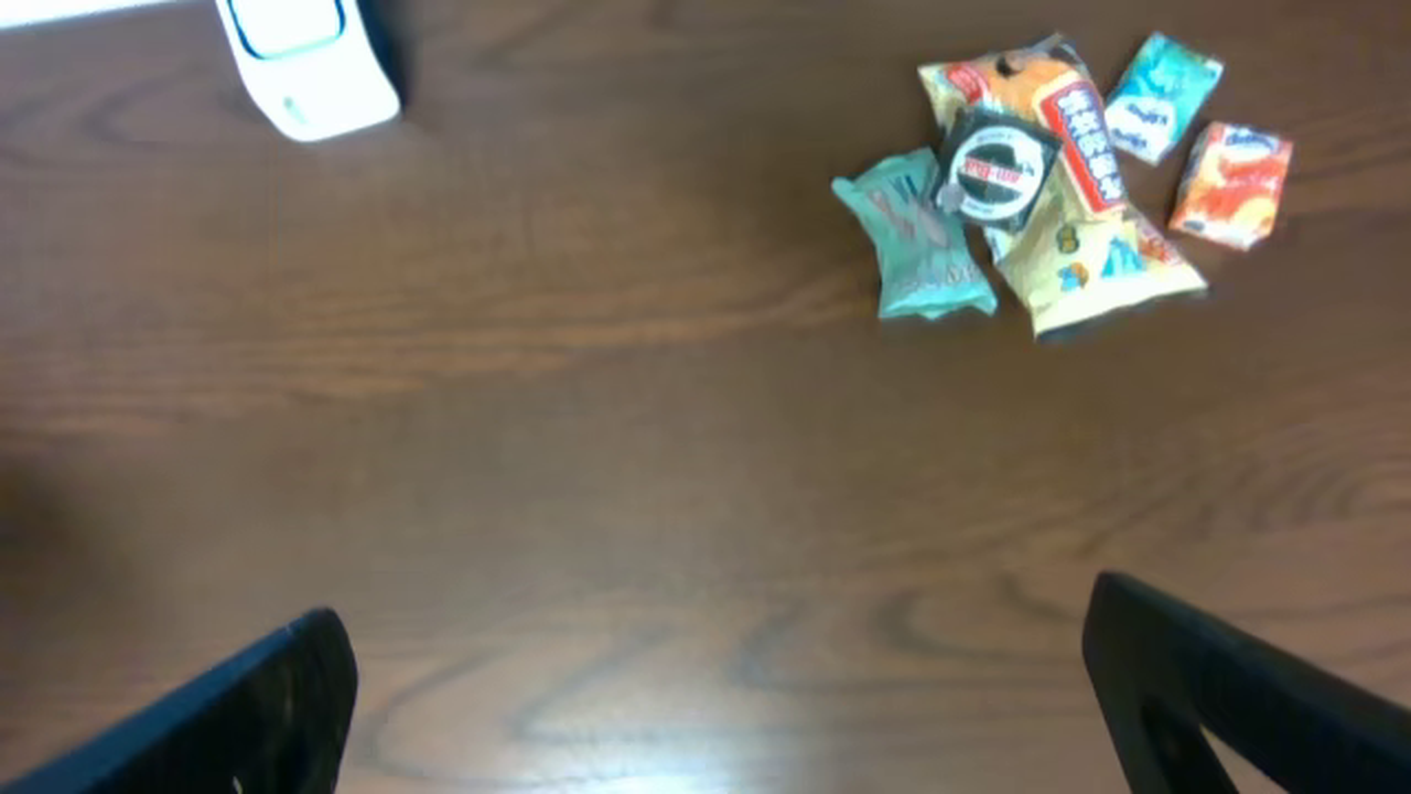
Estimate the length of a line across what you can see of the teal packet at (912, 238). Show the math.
Real size ~ 11.0 cm
Edges: (884, 161), (940, 315)
Apparent size = sqrt((940 - 884)**2 + (315 - 161)**2) = 164 px
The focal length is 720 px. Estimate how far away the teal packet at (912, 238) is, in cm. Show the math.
Distance from the camera = focal length * real size / apparent size = 720 * 11.0 / 164 = 48.3 cm
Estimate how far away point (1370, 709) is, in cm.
6.1
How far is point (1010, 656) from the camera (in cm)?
42.9
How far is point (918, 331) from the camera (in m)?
0.477
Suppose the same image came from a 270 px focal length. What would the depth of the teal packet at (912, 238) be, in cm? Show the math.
Distance from the camera = focal length * real size / apparent size = 270 * 11.0 / 164 = 18.1 cm
